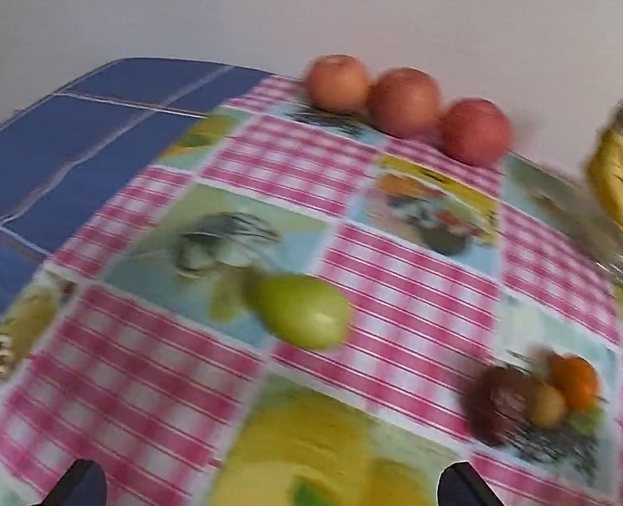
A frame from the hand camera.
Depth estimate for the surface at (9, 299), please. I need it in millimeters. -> Roughly 204 millimeters.
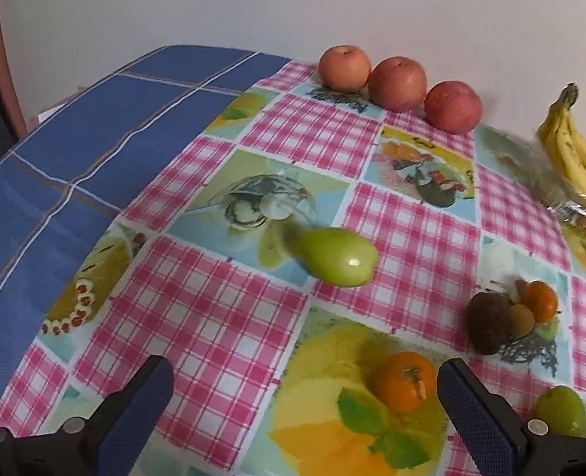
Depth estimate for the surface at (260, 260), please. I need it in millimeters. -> Roughly 216 millimeters.
